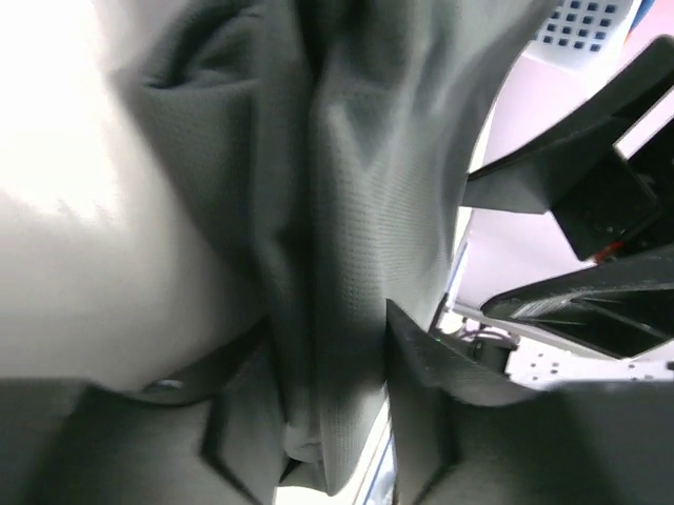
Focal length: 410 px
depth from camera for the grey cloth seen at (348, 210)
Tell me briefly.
I'd estimate 95 mm.
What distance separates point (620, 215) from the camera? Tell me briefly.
The camera is 221 mm from point (620, 215).
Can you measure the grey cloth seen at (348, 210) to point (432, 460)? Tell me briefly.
approx 54 mm
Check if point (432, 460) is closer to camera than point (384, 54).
yes
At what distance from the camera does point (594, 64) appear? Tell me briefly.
392 mm or so.
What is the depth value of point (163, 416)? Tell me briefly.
Maybe 44 mm.
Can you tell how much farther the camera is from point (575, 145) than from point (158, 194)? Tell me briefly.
That's about 125 mm.
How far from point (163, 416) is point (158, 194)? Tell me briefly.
About 48 mm, straight-line.
